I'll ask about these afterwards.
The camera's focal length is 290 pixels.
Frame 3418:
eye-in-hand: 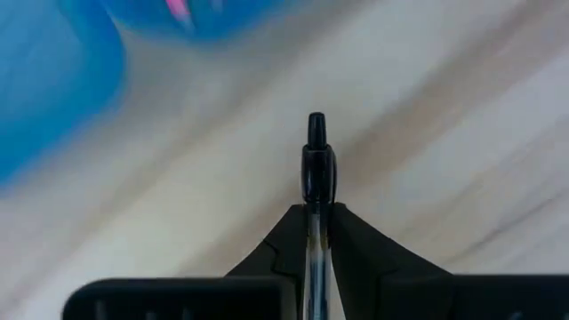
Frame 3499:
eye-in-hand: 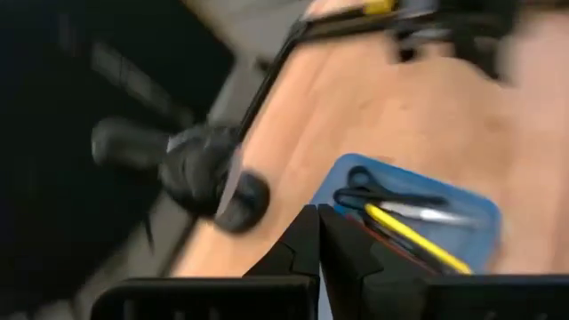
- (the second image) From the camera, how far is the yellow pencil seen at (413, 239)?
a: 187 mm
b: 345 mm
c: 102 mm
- b
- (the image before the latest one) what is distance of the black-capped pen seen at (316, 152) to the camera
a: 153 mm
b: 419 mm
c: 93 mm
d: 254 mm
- c
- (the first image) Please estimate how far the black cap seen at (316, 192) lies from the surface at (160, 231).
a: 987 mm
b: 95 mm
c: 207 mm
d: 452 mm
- b
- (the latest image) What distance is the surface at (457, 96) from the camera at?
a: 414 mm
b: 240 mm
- a
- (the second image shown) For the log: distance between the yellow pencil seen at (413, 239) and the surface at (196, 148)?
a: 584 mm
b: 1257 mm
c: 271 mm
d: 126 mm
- c
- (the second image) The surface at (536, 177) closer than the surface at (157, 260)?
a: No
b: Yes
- b
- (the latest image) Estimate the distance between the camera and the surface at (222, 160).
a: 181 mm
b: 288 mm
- b
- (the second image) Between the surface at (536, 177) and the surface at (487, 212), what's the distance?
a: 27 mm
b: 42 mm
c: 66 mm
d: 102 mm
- c
